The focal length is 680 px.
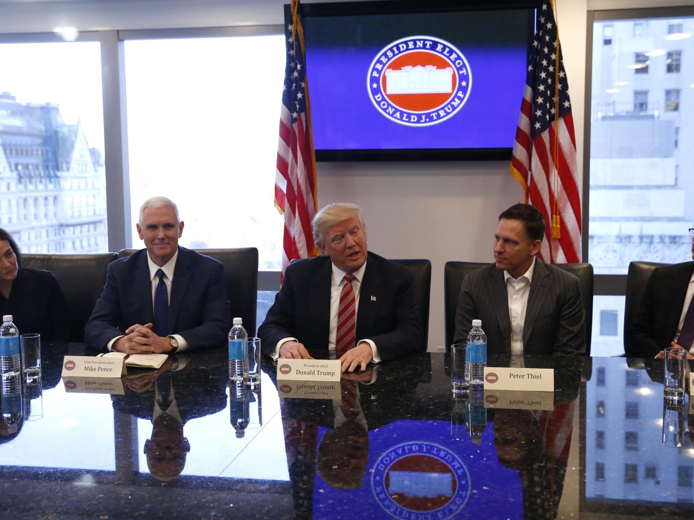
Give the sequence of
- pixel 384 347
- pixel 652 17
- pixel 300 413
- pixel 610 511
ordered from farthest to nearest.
pixel 652 17, pixel 384 347, pixel 300 413, pixel 610 511

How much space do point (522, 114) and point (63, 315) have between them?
2.79 meters

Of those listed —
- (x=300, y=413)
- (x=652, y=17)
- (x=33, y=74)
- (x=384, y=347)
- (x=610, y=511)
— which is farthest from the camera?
(x=33, y=74)

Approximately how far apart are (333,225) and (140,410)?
1156 mm

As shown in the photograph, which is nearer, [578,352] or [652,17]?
[578,352]

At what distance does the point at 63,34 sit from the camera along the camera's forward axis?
4828mm

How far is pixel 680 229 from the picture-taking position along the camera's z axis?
435 centimetres

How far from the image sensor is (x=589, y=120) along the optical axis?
4.32m

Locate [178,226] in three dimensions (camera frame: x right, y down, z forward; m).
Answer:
(-0.74, -0.15, 3.00)

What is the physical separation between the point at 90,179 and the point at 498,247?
3.38 metres

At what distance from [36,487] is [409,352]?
56.6 inches

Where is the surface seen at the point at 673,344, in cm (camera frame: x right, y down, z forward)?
(128, 33, 267)

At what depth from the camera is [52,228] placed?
5.11 metres

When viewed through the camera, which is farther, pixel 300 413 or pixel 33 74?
pixel 33 74

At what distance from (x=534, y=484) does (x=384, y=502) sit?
30cm

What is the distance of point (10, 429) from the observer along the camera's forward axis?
5.55 feet

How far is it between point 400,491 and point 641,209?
3676mm

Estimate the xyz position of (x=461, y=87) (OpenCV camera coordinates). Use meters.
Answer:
(0.72, -1.09, 4.31)

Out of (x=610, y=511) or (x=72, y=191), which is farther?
(x=72, y=191)

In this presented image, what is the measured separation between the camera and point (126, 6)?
15.4 feet

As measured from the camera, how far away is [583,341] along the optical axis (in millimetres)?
2682

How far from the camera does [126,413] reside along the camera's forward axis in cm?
179

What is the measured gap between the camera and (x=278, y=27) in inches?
180
